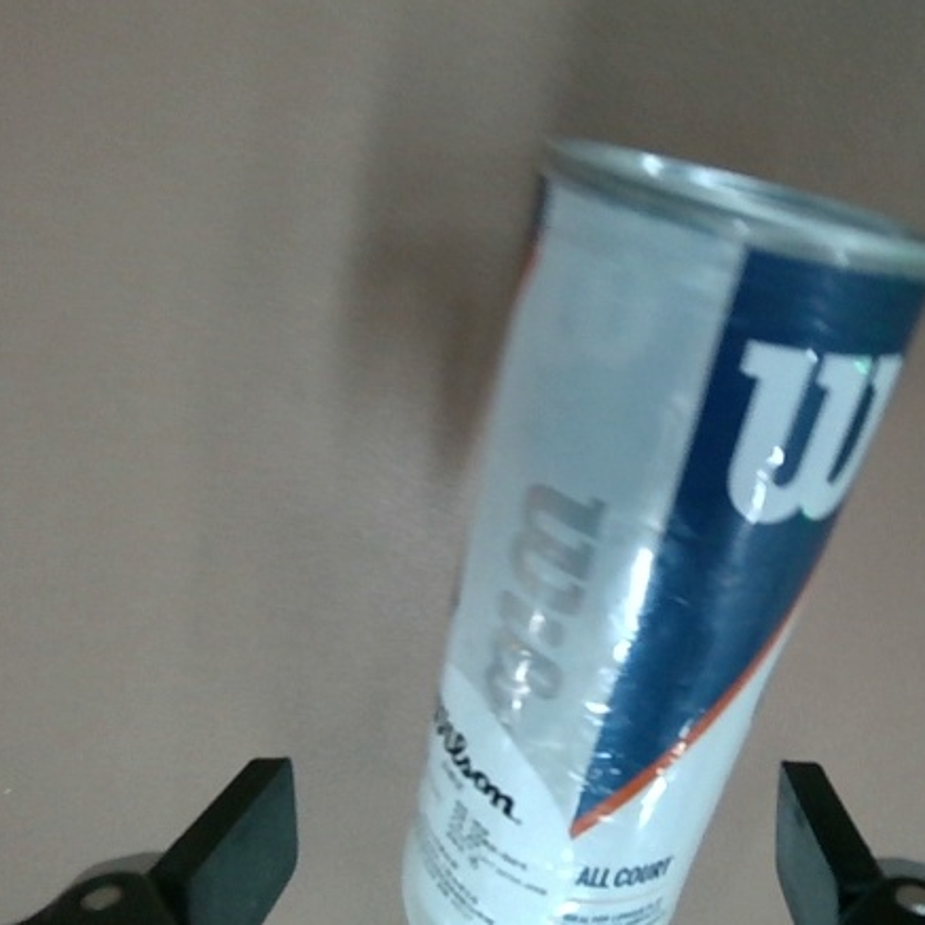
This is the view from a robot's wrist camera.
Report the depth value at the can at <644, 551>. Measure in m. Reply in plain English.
It's about 0.141 m away.
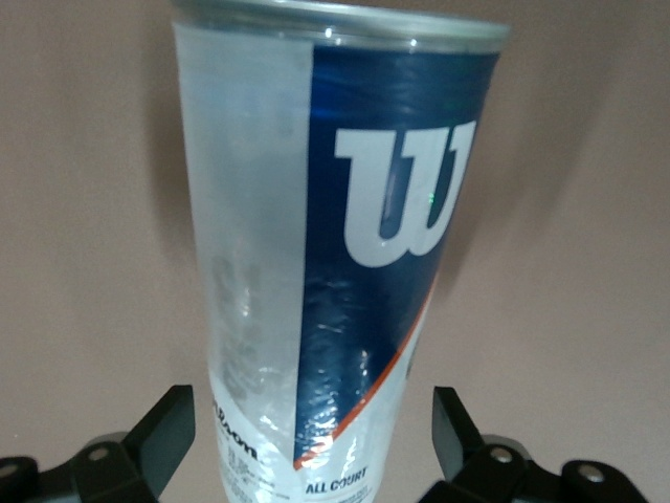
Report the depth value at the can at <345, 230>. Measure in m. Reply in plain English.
It's about 0.084 m away.
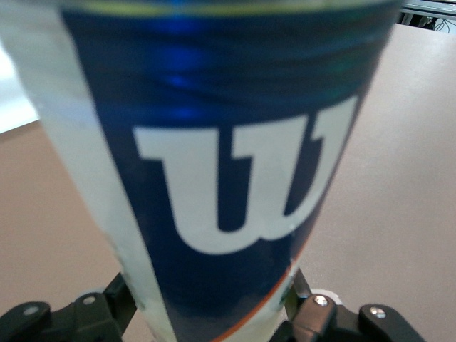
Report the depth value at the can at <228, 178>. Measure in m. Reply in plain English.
It's about 0.060 m away.
